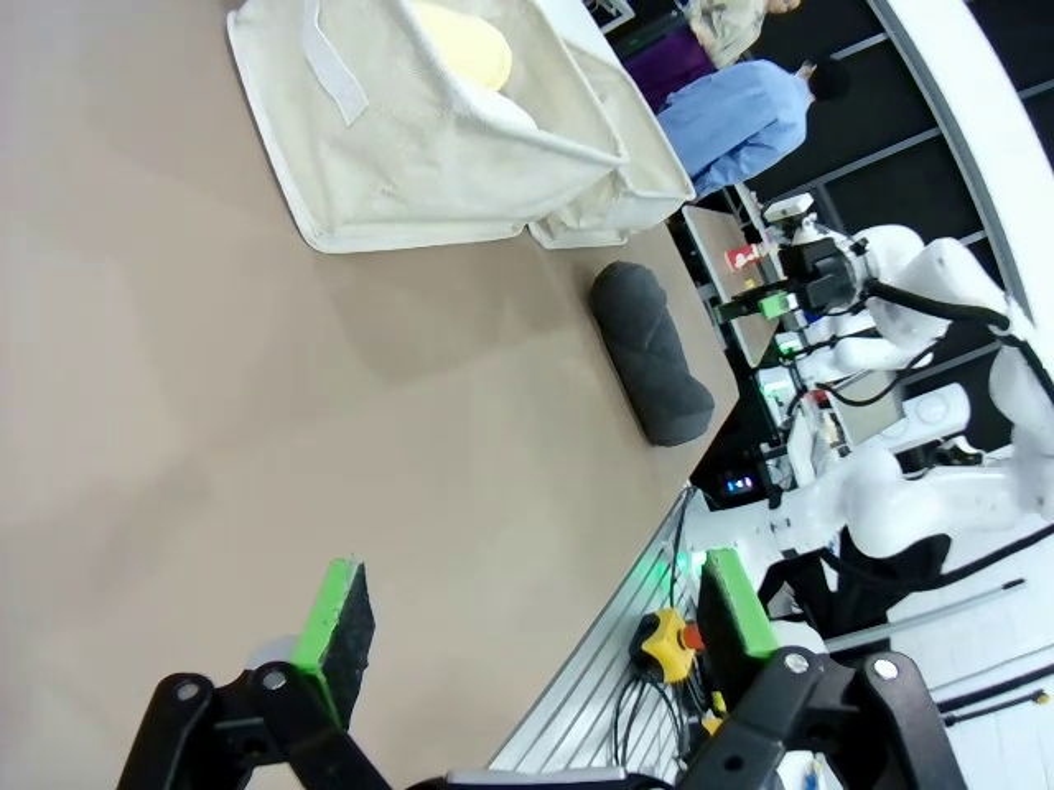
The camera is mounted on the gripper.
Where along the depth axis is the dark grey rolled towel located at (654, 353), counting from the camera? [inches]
Its depth is about 24.5in.
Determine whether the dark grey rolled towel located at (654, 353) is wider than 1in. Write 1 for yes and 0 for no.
1
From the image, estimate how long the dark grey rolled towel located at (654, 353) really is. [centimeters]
Maybe 21.0cm.
